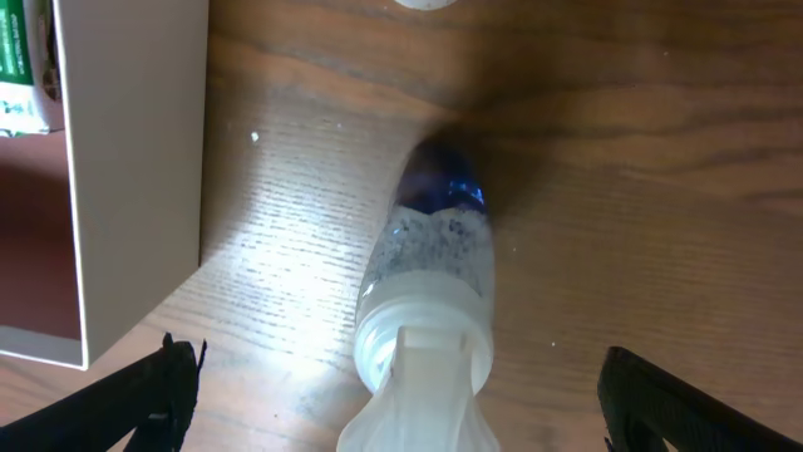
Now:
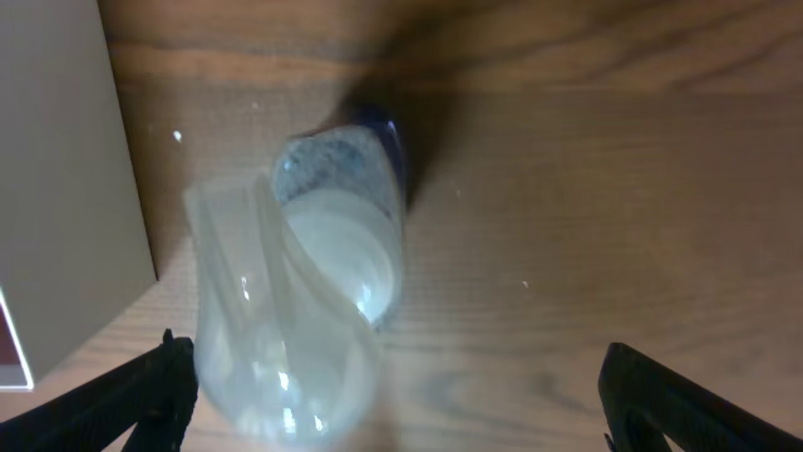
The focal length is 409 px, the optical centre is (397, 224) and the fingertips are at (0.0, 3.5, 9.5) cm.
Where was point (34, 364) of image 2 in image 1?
[92, 341]
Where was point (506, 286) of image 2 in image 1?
[533, 343]
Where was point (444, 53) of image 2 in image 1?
[537, 119]
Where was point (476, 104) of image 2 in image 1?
[553, 172]
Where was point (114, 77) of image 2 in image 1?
[207, 70]
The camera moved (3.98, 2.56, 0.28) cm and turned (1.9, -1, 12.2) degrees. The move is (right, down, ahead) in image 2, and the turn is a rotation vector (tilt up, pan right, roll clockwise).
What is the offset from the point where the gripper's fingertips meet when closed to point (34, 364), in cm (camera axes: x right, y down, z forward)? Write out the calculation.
In image 1: (92, 341)
Lens distortion: small
Without the rotation = (92, 341) rotated by (-1.9, 1, -12.2) degrees = (132, 416)
Disparity in x = 132 - 34 = 98 px
Pixels from centre = 132 - 397 = -265 px
Depth = (focal length * move right - pixels from centre * move ahead) / disparity = (409 * 3.98 - (-265) * 0.28) / 98 = (1627.82 - (-74.2)) / 98 = 1702.02 / 98 = 17.4 cm
Right of the camera: about -15.7 cm
Down from the camera: about 6.0 cm
Offset = (right, down, depth) - fingertips = (-15.7, 6.0, 17.4) - (0.0, 3.5, 9.5) = (-15.7, 2.5, 7.9) cm
If I closed now, would that point be between the fingertips? no
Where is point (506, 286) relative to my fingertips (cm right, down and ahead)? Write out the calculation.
In image 1: (533, 343)
Lens distortion: small
Without the rotation = (533, 343) rotated by (-1.9, 1, -12.2) degrees = (566, 326)
Disparity in x = 566 - 506 = 60 px
Pixels from centre = 566 - 397 = 169 px
Depth = (focal length * move right - pixels from centre * move ahead) / disparity = (409 * 3.98 - 169 * 0.28) / 60 = (1627.82 - 47.32) / 60 = 1580.5 / 60 = 26.3 cm
Right of the camera = (x - centre x) * depth / focal length = (506 - 397) * 26.3 / 409 = 7.0 cm
Down from the camera = (y - centre y) * depth / focal length = (286 - 224) * 26.3 / 409 = 4.0 cm
Offset = (right, down, depth) - fingertips = (7.0, 4.0, 26.3) - (0.0, 3.5, 9.5) = (7.0, 0.5, 16.8) cm
If I closed now, would that point be between the fingertips? no
